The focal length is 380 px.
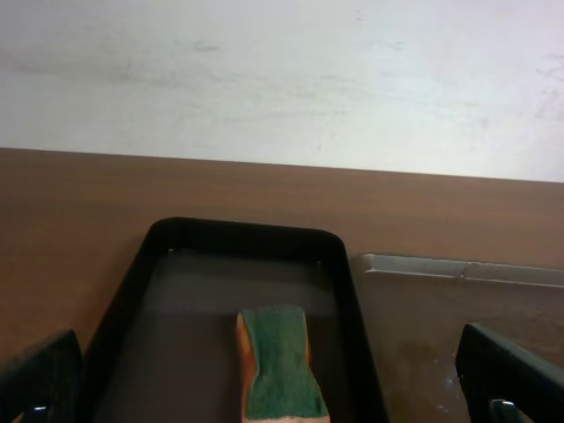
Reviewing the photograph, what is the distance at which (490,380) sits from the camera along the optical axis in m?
0.082

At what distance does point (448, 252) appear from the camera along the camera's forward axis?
462 mm

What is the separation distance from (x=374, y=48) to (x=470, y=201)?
275 mm

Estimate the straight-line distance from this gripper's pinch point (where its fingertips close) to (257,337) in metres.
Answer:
0.194

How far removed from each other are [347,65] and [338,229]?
10.34 inches

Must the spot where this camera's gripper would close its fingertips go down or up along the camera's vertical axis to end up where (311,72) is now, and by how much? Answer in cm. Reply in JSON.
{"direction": "up", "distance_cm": 24.3}

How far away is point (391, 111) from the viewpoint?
0.615 m

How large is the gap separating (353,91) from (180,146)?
0.286 meters

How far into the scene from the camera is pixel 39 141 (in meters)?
0.586

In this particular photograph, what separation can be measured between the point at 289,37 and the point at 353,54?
0.098m

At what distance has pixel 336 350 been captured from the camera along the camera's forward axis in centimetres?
30.8

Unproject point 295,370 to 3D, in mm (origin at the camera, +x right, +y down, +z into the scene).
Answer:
(9, 107, 256)

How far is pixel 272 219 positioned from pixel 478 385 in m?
0.399

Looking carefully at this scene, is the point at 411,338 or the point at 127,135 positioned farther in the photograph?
the point at 127,135

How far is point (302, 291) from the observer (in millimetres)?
363

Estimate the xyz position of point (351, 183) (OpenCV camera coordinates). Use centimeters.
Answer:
(10.9, -4.3, 60.1)

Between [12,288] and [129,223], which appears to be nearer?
[12,288]

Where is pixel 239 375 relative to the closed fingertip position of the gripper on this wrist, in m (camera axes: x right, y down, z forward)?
(-0.028, 0.086, 0.182)

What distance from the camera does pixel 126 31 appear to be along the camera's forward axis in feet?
1.722

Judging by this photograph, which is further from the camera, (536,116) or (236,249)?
(536,116)

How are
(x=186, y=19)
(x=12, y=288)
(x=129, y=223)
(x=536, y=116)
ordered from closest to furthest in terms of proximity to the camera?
1. (x=12, y=288)
2. (x=129, y=223)
3. (x=186, y=19)
4. (x=536, y=116)

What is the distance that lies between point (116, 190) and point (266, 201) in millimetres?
198

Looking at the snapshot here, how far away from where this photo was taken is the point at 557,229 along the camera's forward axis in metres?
0.545

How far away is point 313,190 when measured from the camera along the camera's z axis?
56.0 centimetres

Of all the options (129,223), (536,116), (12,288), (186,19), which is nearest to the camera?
(12,288)

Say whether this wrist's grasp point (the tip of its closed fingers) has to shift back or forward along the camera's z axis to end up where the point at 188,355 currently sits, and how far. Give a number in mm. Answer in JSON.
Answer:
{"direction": "forward", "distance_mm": 190}

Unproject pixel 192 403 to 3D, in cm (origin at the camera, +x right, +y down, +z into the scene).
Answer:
(-6.1, 12.9, 25.4)
